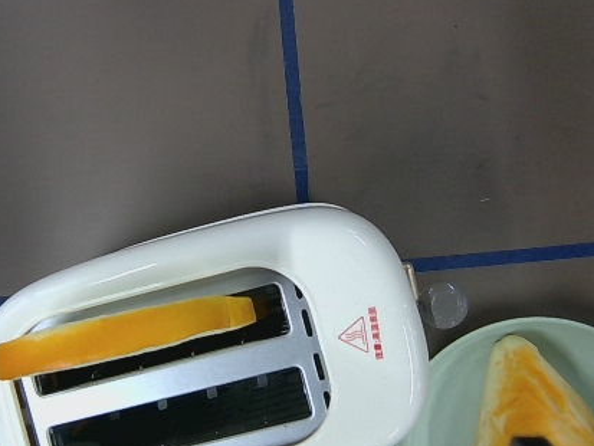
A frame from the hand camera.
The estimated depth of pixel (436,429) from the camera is 0.497m.
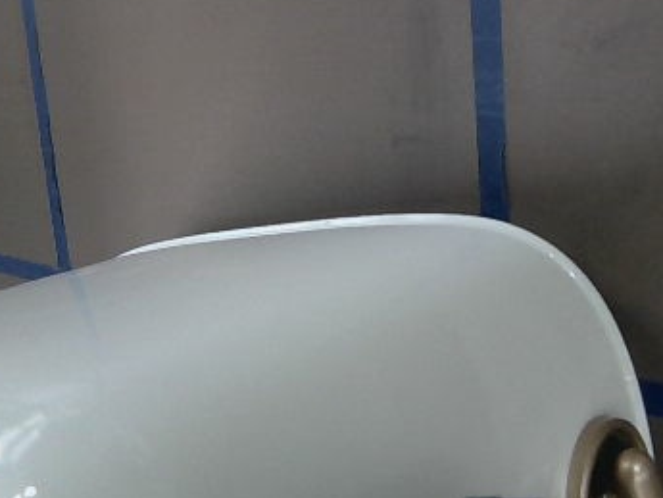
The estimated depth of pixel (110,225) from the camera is 0.399m.
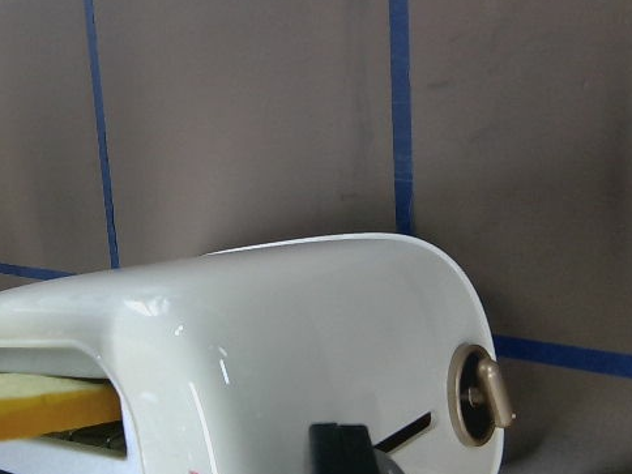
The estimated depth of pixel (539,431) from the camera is 0.277m.
